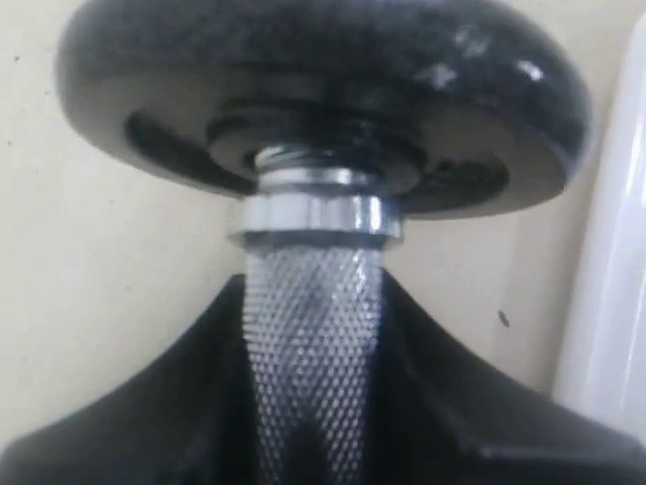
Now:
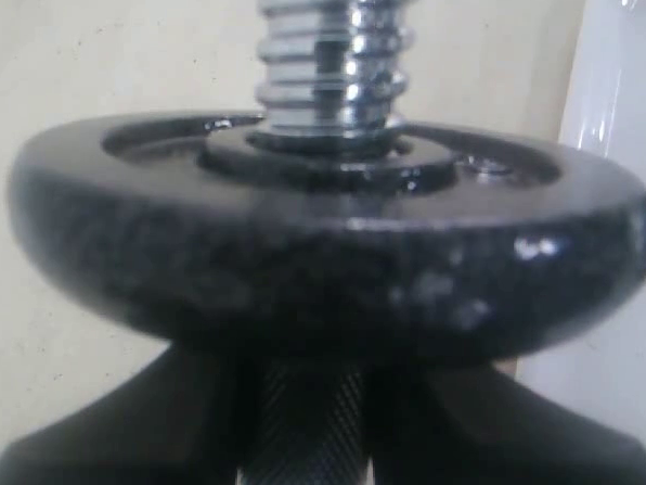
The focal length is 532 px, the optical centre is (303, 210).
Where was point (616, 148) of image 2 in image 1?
[621, 297]
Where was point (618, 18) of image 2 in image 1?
[629, 106]
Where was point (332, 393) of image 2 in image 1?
moved
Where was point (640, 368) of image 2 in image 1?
out of view
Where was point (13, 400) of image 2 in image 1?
out of view
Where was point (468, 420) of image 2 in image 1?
on the gripper
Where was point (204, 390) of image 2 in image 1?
on the gripper
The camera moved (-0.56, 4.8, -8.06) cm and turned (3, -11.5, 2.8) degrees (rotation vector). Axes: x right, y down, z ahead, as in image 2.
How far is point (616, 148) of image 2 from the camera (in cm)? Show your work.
Match in image 1: (621, 297)
Lens distortion: small
Corrected for the turn = (621, 297) rotated by (-3, 11.5, -2.8) degrees = (799, 321)
Disparity in x = 799 - 616 = 183 px
Pixels from centre = 799 - 303 = 496 px
Depth = (focal length * move right - pixels from centre * move ahead) / disparity = (532 * (-0.56) - 496 * (-8.06)) / 183 = (-297.92 - (-3997.76)) / 183 = 3699.84 / 183 = 20.2 cm
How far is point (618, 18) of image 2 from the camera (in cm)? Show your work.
Match in image 1: (629, 106)
Lens distortion: small
Corrected for the turn = (629, 106) rotated by (-3, 11.5, -2.8) degrees = (788, 99)
Disparity in x = 788 - 618 = 170 px
Pixels from centre = 788 - 303 = 485 px
Depth = (focal length * move right - pixels from centre * move ahead) / disparity = (532 * (-0.56) - 485 * (-8.06)) / 170 = (-297.92 - (-3909.1)) / 170 = 3611.18 / 170 = 21.2 cm
